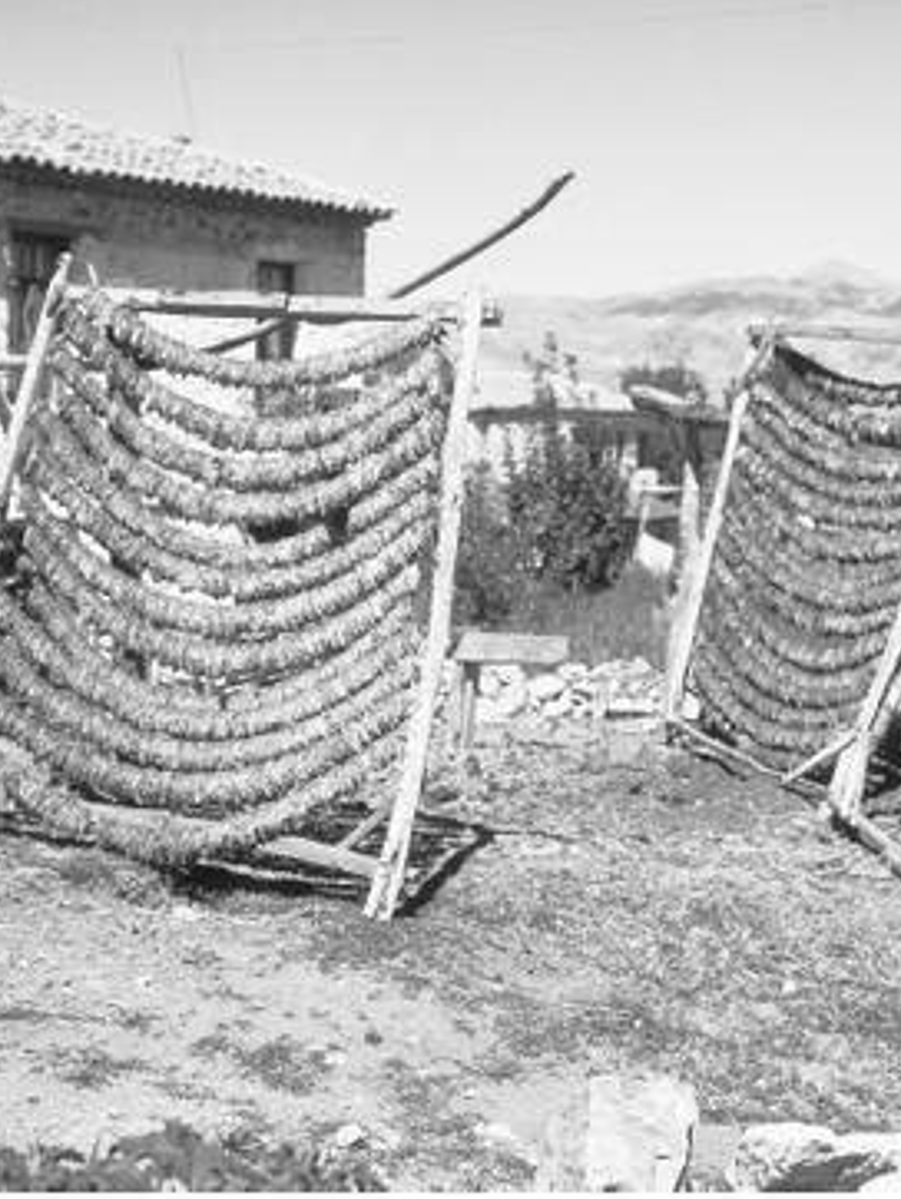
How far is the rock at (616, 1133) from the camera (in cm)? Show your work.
Endpoints: (542, 1137), (694, 1136)
Actual span ~ 33.9 cm
Span in the image = sqrt((694 - 542)**2 + (1137 - 1136)**2) = 152 px
Focal length ~ 1560 px
Distance = focal length * actual span / span in the image = 1560 * 33.9 / 152 = 347.9 cm
